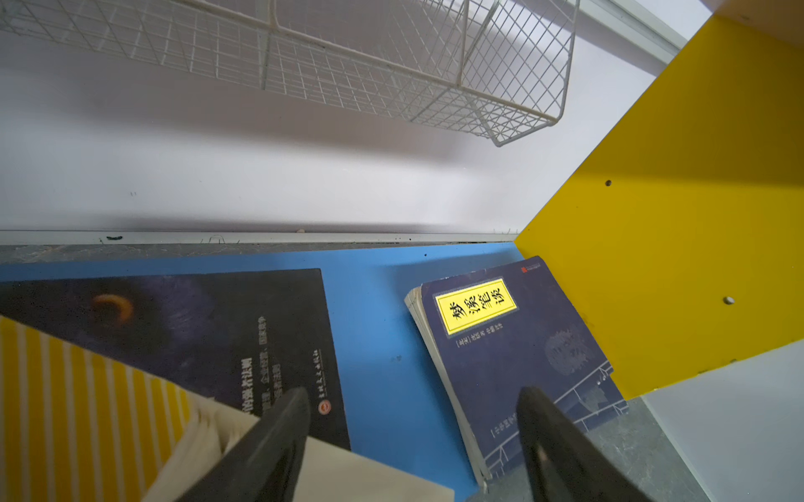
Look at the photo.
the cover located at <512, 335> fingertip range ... 7.4 in
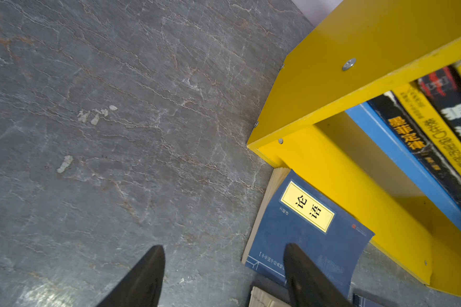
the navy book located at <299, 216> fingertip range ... 7.6 in
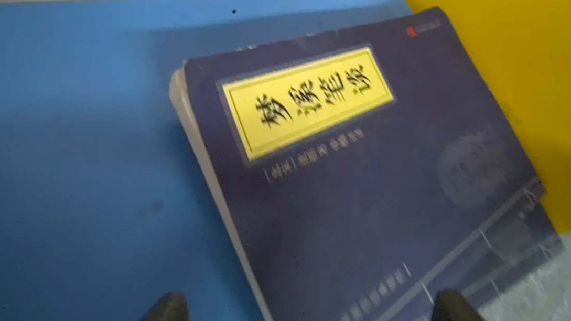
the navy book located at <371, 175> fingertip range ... 3.1 in
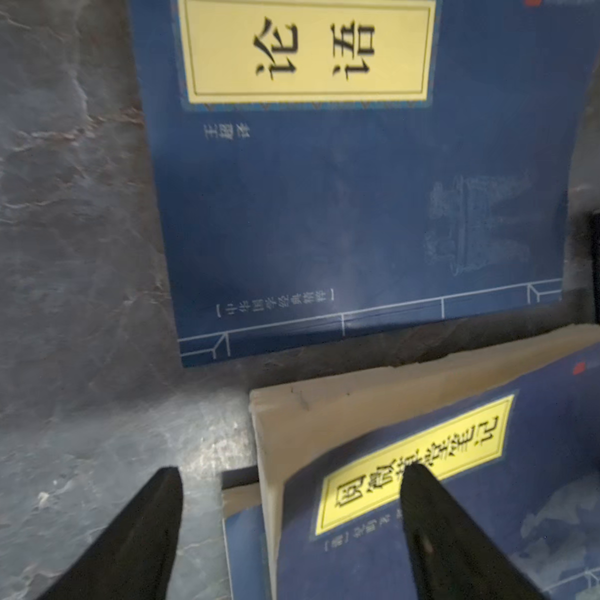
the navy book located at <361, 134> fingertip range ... 4.7 in
